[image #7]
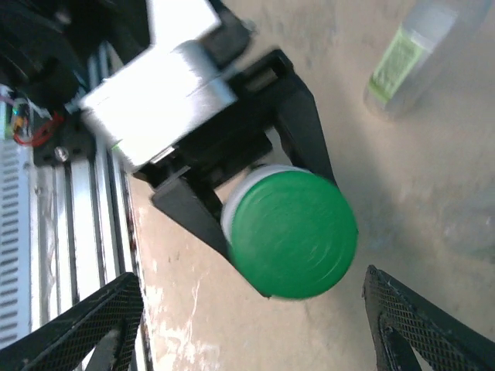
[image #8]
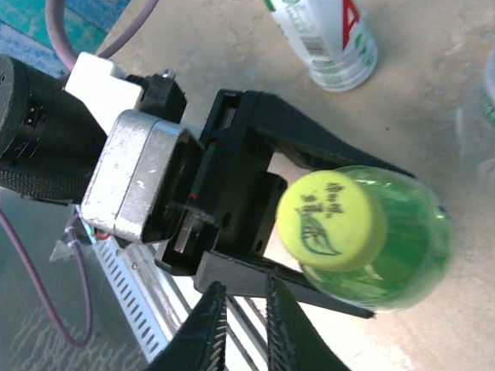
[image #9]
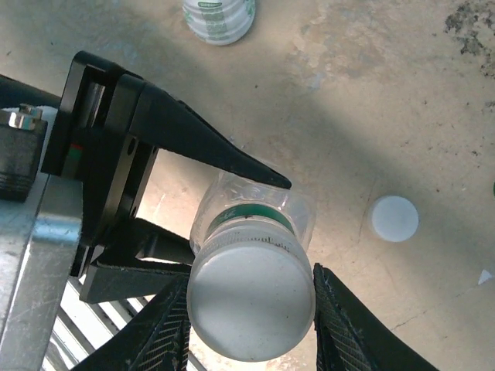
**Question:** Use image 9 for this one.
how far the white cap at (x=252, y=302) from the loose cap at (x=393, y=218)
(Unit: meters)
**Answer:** 0.210 m

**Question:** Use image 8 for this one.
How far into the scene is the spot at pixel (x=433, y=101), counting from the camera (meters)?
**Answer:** 0.298 m

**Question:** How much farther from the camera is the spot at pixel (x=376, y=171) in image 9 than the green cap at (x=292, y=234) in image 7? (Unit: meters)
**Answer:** 0.182 m

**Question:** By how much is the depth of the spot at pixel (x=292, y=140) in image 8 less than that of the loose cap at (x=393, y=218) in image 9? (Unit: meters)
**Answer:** 0.100 m

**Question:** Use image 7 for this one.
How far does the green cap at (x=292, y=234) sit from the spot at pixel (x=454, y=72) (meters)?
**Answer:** 0.473 m

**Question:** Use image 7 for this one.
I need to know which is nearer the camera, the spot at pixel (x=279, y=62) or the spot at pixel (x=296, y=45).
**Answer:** the spot at pixel (x=279, y=62)

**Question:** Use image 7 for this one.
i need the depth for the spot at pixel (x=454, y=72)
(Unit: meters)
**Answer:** 0.427 m

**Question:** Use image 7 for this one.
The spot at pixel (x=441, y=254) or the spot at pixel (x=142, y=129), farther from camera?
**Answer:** the spot at pixel (x=441, y=254)

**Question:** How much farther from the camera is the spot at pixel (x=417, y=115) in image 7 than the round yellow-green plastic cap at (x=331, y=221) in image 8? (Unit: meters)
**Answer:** 0.304 m

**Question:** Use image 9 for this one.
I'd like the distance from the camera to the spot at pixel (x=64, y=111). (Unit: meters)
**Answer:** 0.114 m

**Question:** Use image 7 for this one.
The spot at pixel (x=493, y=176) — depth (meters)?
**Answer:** 0.369 m

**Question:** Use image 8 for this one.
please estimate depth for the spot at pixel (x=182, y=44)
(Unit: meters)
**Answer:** 0.481 m

